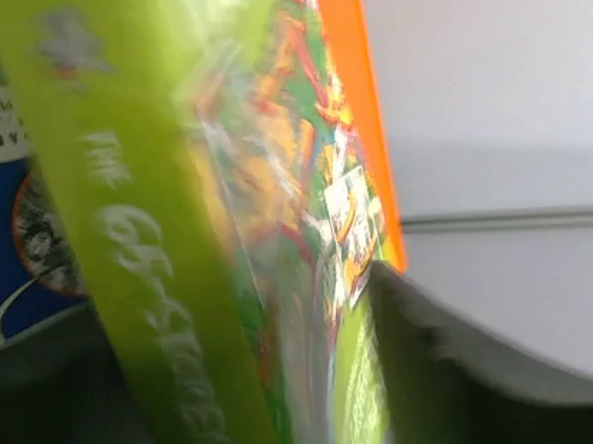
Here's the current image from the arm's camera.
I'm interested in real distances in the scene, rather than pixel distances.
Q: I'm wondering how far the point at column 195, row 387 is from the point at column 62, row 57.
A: Roughly 4.9 cm.
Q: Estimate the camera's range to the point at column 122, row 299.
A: Its depth is about 7.7 cm.
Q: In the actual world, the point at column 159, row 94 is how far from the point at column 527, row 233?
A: It comes to 106.2 cm.
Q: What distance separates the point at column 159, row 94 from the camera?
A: Somewhere near 6.7 cm.
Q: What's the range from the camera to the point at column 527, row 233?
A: 103.3 cm.
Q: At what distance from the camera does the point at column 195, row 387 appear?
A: It's about 8.2 cm away.
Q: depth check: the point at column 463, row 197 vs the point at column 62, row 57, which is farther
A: The point at column 463, row 197 is further away.
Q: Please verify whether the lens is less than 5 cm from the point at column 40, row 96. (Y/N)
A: N
